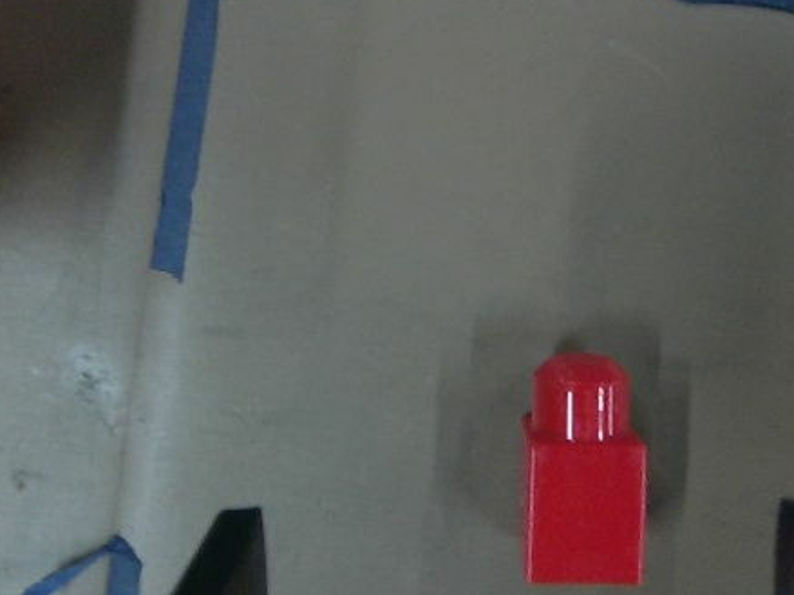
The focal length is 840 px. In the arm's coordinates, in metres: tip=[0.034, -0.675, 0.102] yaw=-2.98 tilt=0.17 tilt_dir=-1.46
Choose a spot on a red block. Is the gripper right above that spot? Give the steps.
Red block: pixel (585, 509)
Where the gripper would land: (492, 432)
Gap right in the picture ~ 0.022 m
Gap up in the picture ~ -0.015 m
Picture right, in the arm's axes = (cos(yaw), sin(yaw)) = (cos(-2.98), sin(-2.98)) = (-0.987, -0.161)
Picture up, in the arm's axes = (-sin(yaw), cos(yaw)) = (0.161, -0.987)
Move = gap right * picture right + gap up * picture up = 0.022 * (-0.987, -0.161) + (-0.015) * (0.161, -0.987) = (-0.024, 0.011) m
Goal = tip + move = (0.034, -0.675) + (-0.024, 0.011) = (0.010, -0.664) m
Length of the move = sqrt((-0.024)**2 + 0.011**2) = 0.026 m
Lined up (within 0.02 m)? 0.026 >= 0.02, so no
